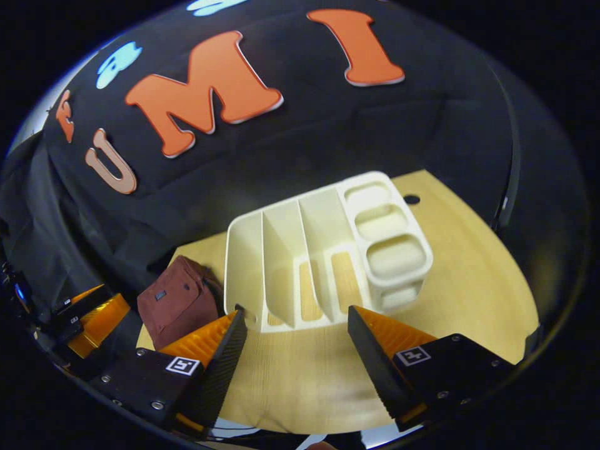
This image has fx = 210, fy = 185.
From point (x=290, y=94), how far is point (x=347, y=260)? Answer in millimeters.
451 millimeters.
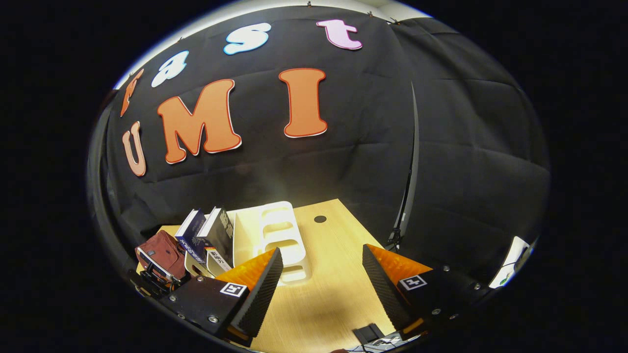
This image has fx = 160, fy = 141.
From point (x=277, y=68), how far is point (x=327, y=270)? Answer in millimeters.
769 millimeters.
